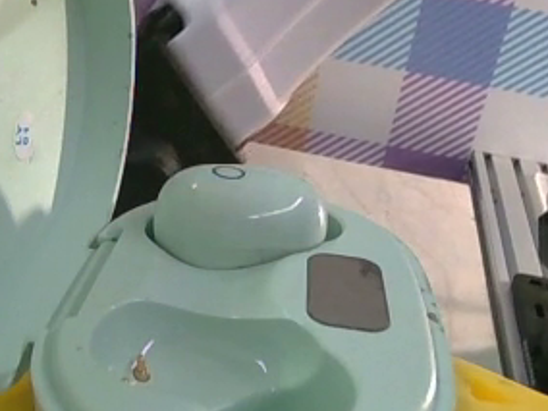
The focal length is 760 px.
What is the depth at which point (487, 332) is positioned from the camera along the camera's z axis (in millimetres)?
585

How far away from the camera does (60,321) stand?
0.075 m

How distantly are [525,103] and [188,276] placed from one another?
0.763 meters

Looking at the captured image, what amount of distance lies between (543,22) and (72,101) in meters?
0.724

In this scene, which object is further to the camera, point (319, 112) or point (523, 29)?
point (319, 112)

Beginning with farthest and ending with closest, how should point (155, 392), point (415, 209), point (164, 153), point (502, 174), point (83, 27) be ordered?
point (502, 174)
point (415, 209)
point (164, 153)
point (83, 27)
point (155, 392)

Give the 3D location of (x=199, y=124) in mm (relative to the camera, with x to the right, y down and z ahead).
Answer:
(-22, -24, 221)

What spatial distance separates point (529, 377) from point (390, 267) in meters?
0.499

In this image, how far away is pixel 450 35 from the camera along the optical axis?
0.759m

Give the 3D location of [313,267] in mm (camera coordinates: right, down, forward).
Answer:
(4, 7, 86)

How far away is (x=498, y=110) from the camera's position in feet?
2.609

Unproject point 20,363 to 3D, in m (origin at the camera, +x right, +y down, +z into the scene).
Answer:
(-0.025, 0.015, 0.075)

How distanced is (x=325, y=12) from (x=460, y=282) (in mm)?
441

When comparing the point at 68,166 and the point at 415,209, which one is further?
the point at 415,209

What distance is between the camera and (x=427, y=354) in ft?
0.243

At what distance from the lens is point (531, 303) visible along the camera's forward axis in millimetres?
606

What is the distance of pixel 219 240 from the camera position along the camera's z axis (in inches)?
3.34

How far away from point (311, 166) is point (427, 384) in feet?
2.225

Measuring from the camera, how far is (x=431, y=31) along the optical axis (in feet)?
2.495

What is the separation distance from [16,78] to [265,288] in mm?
36

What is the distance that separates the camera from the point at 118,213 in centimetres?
20.3

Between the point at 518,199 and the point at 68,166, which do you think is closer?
the point at 68,166

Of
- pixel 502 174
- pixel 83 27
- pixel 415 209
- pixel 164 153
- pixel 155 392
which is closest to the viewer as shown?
pixel 155 392
